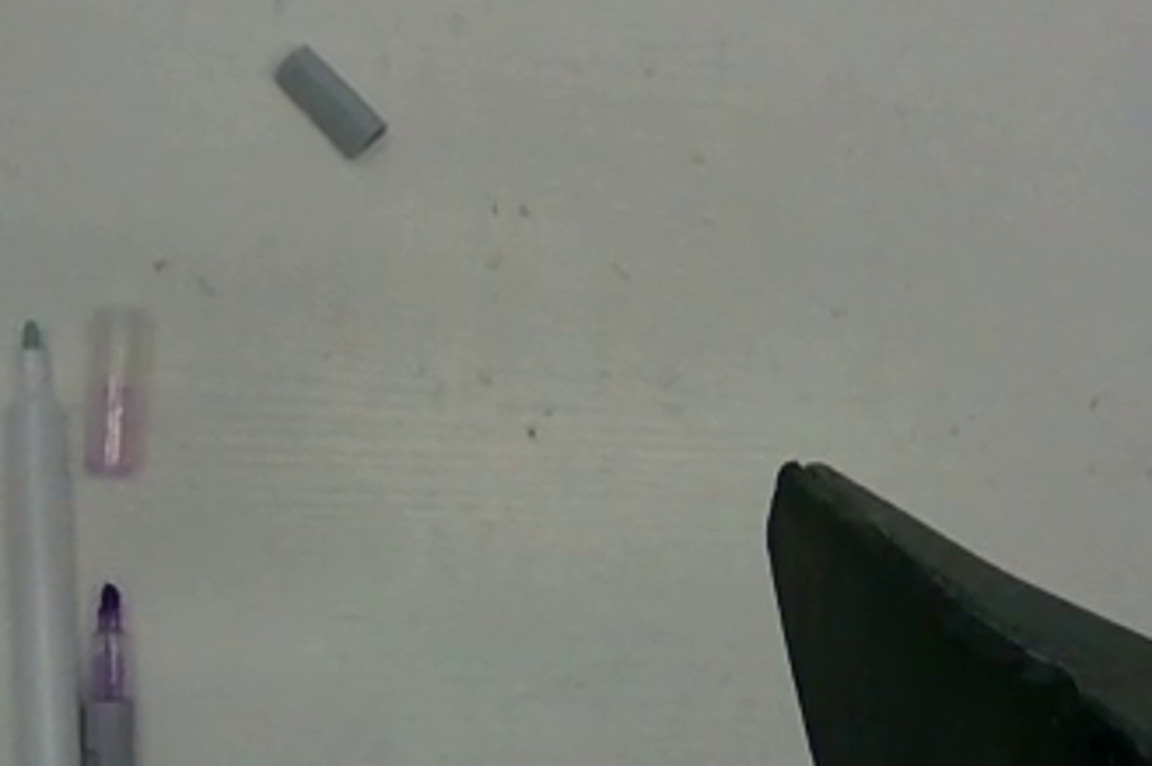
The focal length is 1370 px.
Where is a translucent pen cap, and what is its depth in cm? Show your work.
Location: (117, 379)
Opposite edges: (114, 474), (122, 310)
Apparent span = sqrt((122 - 114)**2 + (474 - 310)**2) = 164 px
Physical span ~ 3.9 cm
Distance = focal length * physical span / apparent span = 1370 * 3.9 / 164 = 32.6 cm
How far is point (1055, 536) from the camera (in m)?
0.37
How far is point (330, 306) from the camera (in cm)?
34.2
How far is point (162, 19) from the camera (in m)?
0.35
